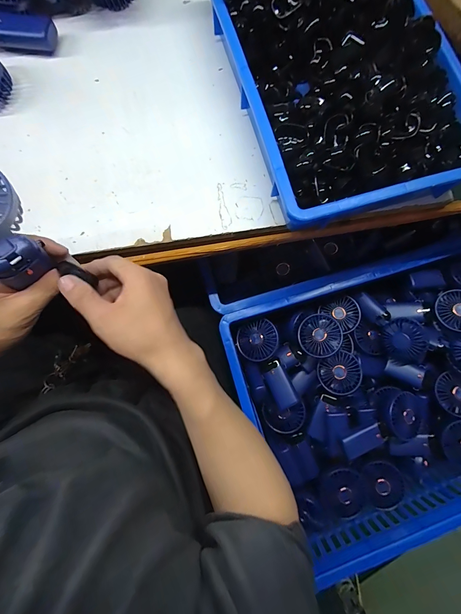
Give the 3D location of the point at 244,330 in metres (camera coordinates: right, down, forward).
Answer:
(0.033, 0.044, 0.626)

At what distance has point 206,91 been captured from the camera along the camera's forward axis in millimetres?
428

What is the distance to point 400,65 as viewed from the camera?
0.309 m

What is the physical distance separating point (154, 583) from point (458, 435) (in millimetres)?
621

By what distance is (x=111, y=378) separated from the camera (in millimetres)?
528

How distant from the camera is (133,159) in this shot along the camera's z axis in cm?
41.2

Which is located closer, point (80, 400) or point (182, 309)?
point (80, 400)

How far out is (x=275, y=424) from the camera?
624 millimetres

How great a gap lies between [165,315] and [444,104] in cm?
44.5

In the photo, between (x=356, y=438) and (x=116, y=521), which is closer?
(x=116, y=521)

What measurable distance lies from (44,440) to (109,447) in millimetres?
74

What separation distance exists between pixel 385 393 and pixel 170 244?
54.2 centimetres

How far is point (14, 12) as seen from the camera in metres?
0.420

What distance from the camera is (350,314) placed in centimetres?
63.7

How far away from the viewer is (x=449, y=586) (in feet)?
2.087

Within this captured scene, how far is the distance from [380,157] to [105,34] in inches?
19.20

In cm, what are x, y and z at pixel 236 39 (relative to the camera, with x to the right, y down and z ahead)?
(0.8, -36.2, 35.8)

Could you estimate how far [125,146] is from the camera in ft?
1.366

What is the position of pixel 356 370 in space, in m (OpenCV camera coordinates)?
(0.262, 0.126, 0.611)

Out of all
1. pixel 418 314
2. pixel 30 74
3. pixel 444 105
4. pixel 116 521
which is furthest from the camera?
pixel 418 314

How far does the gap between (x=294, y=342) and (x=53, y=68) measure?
640 millimetres

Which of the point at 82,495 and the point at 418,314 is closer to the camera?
the point at 82,495

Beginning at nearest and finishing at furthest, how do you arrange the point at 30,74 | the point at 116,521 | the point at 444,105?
1. the point at 116,521
2. the point at 444,105
3. the point at 30,74
